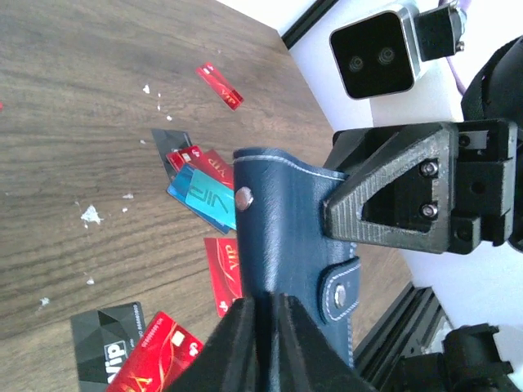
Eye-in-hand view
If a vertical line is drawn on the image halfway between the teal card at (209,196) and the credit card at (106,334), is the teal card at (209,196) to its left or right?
right

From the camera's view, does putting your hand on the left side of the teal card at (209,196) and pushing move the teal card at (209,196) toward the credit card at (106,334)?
no

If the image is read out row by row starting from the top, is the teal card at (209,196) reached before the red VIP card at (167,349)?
yes

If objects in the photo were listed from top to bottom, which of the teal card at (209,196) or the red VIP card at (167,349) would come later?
the red VIP card

